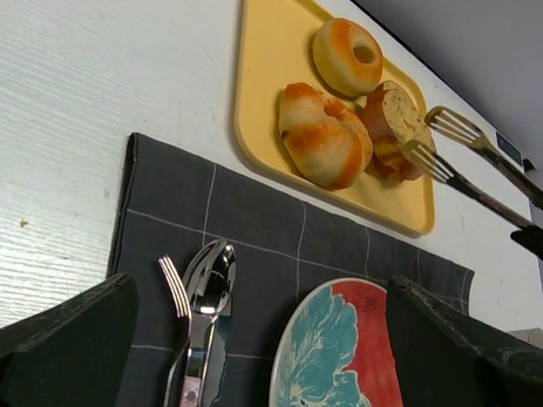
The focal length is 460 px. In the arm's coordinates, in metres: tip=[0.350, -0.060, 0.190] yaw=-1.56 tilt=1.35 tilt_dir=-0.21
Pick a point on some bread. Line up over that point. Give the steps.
Bread: pixel (325, 136)
Spot straight below the gripper: (68, 342)
Offset right in the image: about 0.172 m
Offset up in the image: about 0.190 m
Image right, in the arm's axes = (cos(yaw), sin(yaw)) = (cos(-1.56), sin(-1.56)) = (0.011, -1.000)
Image up, in the arm's axes = (-sin(yaw), cos(yaw)) = (1.000, 0.011)
Move = offset right * image right + offset up * image up = 0.172 * (0.011, -1.000) + 0.190 * (1.000, 0.011) = (0.192, -0.170) m
New position = tip + move = (0.350, -0.060) + (0.192, -0.170) = (0.542, -0.230) m
Distance to move = sqrt(0.192^2 + (-0.170)^2) = 0.256 m
Lined up before moving (within 0.02 m)? 0.256 >= 0.02, so no
